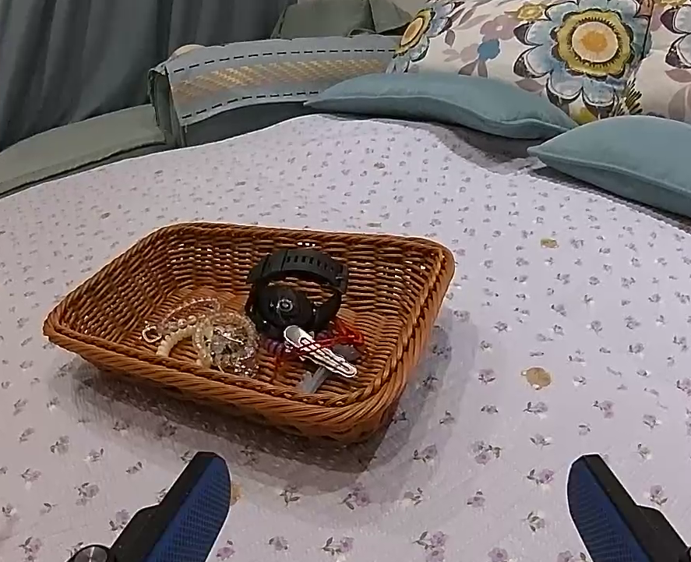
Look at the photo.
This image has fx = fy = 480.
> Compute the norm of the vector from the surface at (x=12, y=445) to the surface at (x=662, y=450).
About 17.6 inches
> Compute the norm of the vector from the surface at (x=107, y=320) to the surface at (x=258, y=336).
About 5.7 inches
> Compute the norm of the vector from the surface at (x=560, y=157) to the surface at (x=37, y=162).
About 55.9 inches
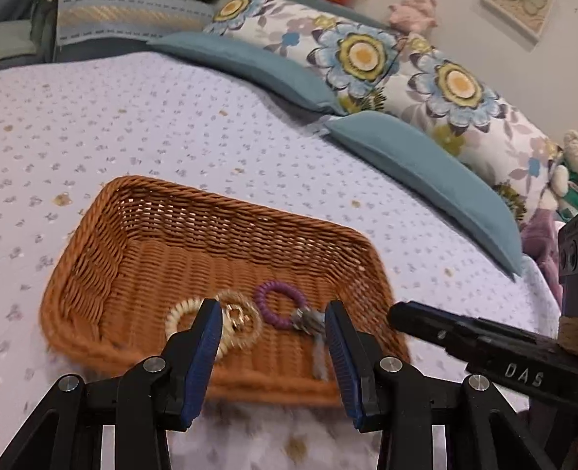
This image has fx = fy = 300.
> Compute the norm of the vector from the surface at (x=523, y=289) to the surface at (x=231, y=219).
About 29.3 inches
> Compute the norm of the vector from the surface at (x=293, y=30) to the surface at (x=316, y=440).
About 41.5 inches
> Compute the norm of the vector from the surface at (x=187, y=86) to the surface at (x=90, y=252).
About 22.0 inches
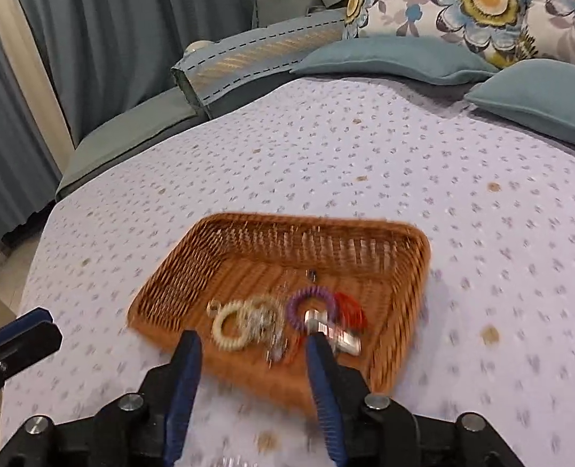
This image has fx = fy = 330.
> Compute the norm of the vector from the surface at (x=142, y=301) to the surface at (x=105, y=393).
About 4.7 inches
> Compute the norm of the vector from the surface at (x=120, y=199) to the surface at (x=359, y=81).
About 26.9 inches
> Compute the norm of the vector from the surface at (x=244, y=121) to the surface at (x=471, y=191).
About 25.8 inches
